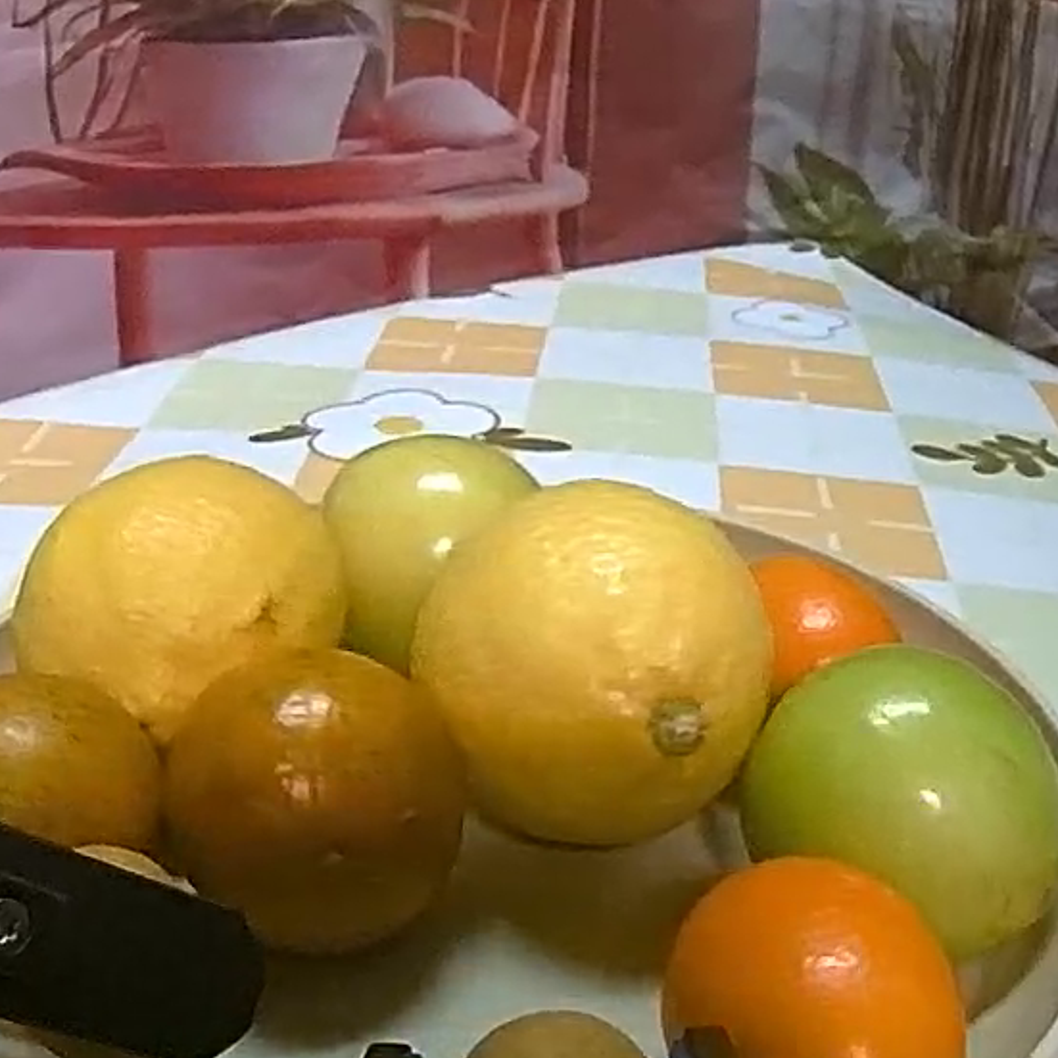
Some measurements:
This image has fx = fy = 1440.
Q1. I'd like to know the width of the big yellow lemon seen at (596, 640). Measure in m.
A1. 0.049 m

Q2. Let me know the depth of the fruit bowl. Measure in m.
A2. 0.223 m

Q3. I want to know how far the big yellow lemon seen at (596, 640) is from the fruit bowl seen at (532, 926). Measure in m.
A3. 0.050 m

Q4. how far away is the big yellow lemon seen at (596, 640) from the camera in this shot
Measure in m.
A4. 0.199 m

